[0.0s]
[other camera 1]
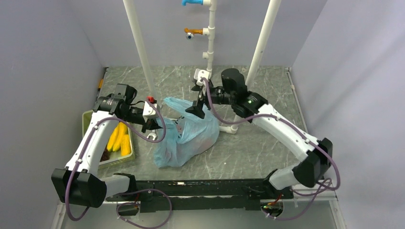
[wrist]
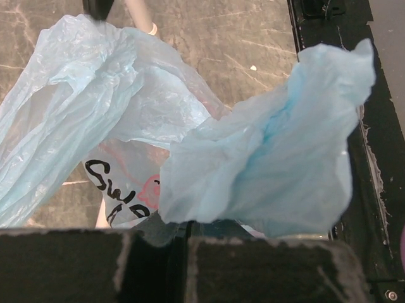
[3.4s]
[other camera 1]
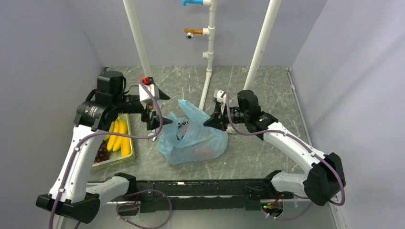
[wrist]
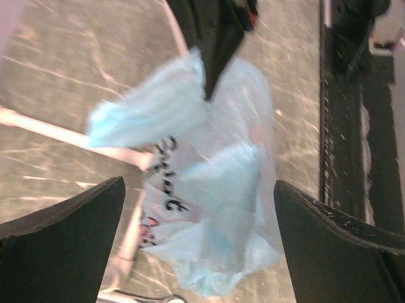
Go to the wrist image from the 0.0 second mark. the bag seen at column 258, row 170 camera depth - 10.3cm
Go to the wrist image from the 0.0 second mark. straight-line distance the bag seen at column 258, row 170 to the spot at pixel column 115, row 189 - 19.4cm
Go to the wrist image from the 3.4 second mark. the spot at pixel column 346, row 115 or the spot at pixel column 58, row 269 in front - the spot at pixel column 58, row 269
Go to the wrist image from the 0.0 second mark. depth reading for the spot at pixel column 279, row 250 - 3.3cm
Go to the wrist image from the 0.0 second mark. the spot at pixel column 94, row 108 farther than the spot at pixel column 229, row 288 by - 16.4cm
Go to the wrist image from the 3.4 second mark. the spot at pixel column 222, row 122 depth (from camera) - 33.7cm
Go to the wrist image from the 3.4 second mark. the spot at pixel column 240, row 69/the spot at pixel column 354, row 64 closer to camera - the spot at pixel column 240, row 69
